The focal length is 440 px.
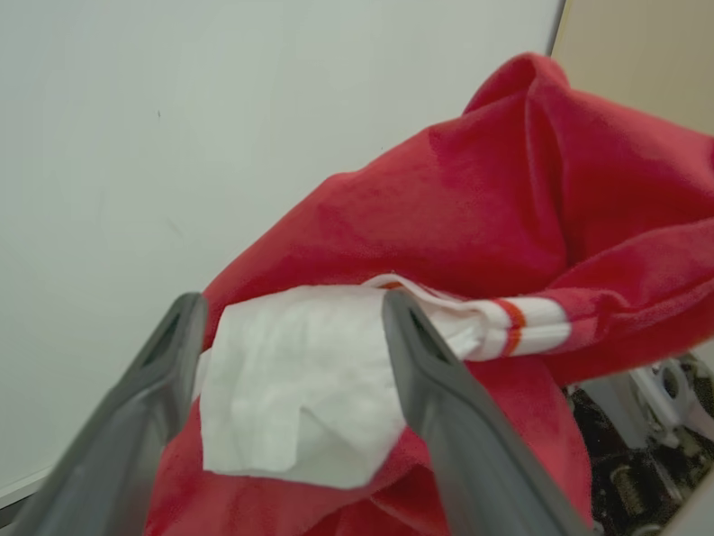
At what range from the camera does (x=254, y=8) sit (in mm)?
653

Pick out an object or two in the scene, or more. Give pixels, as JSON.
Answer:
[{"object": "beige panel", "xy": [698, 17]}, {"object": "clothing", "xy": [516, 196]}]

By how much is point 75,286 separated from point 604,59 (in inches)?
45.59

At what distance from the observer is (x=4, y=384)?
0.507m

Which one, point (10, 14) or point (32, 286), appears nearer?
point (10, 14)

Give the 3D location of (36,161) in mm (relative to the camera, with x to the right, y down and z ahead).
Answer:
(-382, -129, 469)

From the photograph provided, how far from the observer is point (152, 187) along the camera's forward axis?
1.978 feet

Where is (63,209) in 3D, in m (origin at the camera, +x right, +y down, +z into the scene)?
(-0.375, -0.076, 0.511)

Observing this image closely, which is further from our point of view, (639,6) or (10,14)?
(639,6)

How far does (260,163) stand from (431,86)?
1.488ft

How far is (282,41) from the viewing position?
2.345 ft

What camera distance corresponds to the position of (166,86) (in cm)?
57.6

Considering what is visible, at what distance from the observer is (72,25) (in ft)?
1.515

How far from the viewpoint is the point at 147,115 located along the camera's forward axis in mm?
566

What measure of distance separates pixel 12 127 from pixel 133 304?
0.296m

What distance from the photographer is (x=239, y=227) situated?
0.758m

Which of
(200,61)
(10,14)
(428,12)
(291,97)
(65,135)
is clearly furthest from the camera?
(428,12)

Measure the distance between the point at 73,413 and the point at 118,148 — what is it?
403 millimetres
